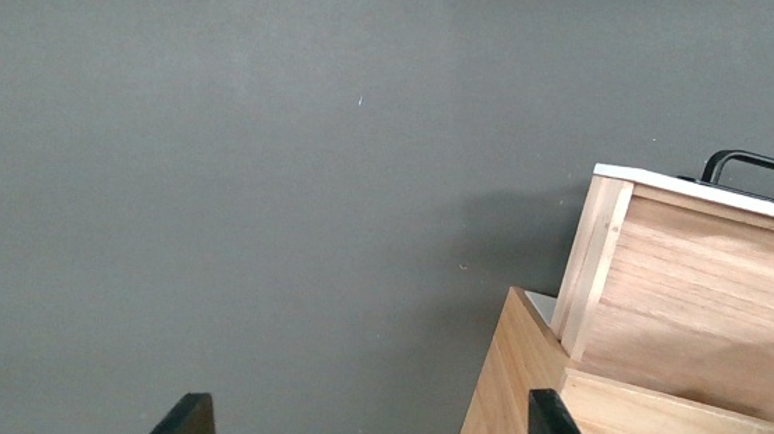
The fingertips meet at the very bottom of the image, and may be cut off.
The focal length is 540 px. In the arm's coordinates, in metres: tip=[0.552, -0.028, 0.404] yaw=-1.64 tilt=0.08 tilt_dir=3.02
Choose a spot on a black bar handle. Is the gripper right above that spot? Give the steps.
Black bar handle: pixel (714, 167)
Spot straight below the gripper: (400, 218)
Offset right in the picture ~ 0.249 m
Offset up in the picture ~ 0.059 m
Picture right, in the arm's axes = (cos(yaw), sin(yaw)) = (cos(-1.64), sin(-1.64)) = (-0.069, -0.998)
Picture up, in the arm's axes = (-sin(yaw), cos(yaw)) = (0.998, -0.069)
Move = offset right * picture right + offset up * picture up = 0.249 * (-0.069, -0.998) + 0.059 * (0.998, -0.069) = (0.042, -0.253) m
New position = tip + move = (0.552, -0.028) + (0.042, -0.253) = (0.594, -0.281) m
Distance to move = sqrt(0.042**2 + (-0.253)**2) = 0.256 m
Lined up (within 0.02 m)? 0.256 >= 0.02, so no
